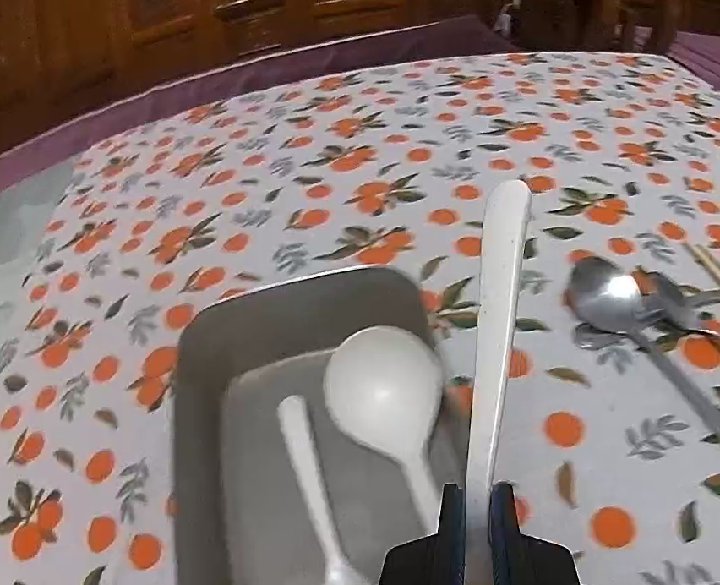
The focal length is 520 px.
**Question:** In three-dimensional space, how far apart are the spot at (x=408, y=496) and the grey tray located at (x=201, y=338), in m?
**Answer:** 0.129

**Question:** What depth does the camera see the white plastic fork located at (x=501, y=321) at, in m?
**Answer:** 0.127

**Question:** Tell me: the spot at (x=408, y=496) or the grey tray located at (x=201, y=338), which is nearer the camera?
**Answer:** spot at (x=408, y=496)

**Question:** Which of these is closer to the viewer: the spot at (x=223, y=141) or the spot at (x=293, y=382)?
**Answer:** spot at (x=293, y=382)

